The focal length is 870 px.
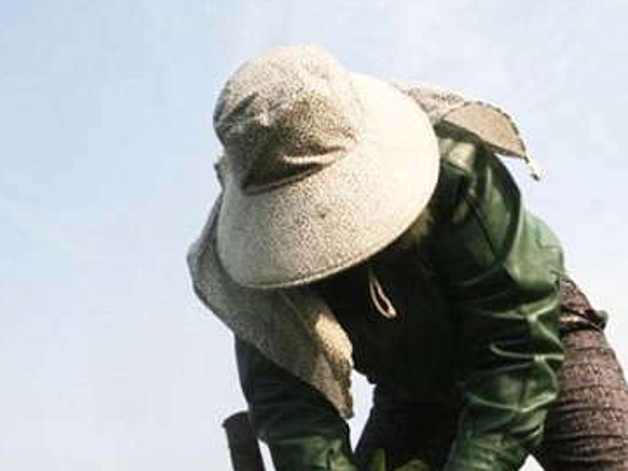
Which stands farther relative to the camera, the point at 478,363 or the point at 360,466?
the point at 360,466

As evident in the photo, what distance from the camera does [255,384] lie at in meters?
2.03

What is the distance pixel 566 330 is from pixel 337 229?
672 mm

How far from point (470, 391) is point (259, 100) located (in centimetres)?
73

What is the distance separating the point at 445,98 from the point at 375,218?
0.50 metres

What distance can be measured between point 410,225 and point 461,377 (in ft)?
1.51

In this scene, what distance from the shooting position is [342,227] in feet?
5.62

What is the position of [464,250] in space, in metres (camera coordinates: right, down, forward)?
(0.31, 0.03, 1.82)

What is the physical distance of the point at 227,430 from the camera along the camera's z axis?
2389 millimetres

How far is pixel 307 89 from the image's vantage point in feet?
5.62

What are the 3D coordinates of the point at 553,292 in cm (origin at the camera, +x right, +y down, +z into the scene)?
(50, 12, 186)

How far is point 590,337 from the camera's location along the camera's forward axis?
6.75ft

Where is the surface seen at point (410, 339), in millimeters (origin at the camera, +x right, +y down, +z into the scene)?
(218, 237, 1977)

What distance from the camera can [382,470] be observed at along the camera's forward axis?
1863 mm

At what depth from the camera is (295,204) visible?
1755 mm

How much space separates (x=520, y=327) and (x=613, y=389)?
0.35 meters

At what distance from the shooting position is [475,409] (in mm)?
1731

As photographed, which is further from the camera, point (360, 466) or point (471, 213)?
point (360, 466)

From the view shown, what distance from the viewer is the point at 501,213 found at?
1.87 m

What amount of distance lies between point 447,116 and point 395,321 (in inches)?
18.9

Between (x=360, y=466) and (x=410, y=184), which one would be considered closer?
(x=410, y=184)
